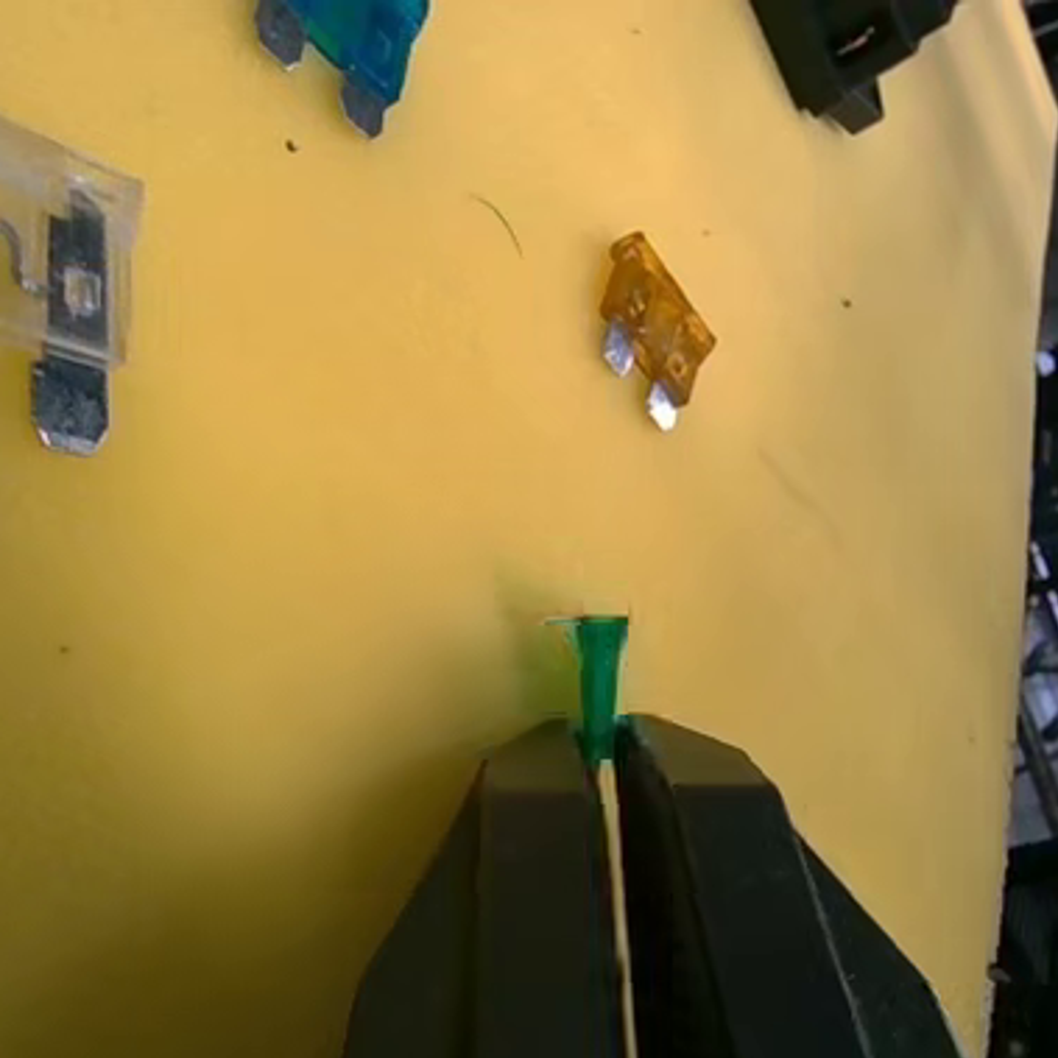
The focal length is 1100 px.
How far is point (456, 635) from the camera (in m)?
0.094
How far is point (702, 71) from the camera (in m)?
0.176
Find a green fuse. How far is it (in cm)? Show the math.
Pixel: (601, 635)
Endpoints: (595, 618), (613, 751)
Apparent span = √((613 - 595)² + (751 - 618)²) = 134 px
Physical span ≈ 1.2 cm
Depth = focal length × physical span / apparent span = 1100 × 1.2 / 134 = 9.9 cm
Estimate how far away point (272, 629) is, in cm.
7.9
